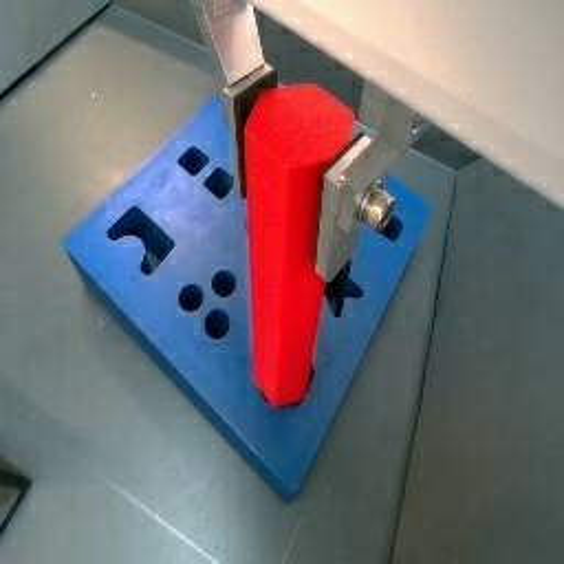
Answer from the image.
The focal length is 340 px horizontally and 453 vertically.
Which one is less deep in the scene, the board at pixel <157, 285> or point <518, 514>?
point <518, 514>
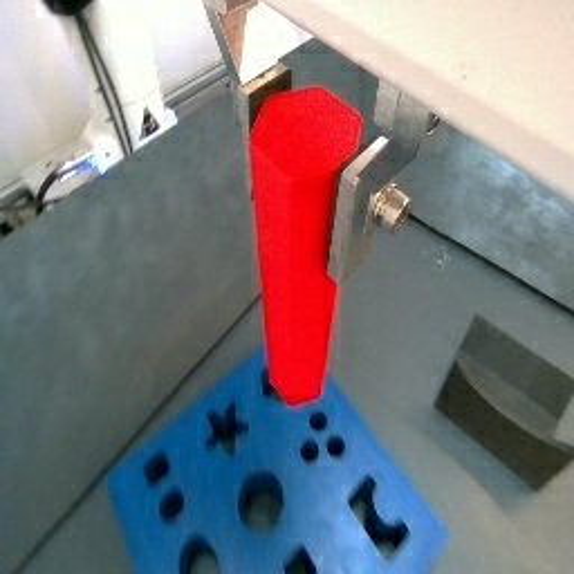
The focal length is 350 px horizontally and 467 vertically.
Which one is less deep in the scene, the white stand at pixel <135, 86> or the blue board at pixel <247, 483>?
the blue board
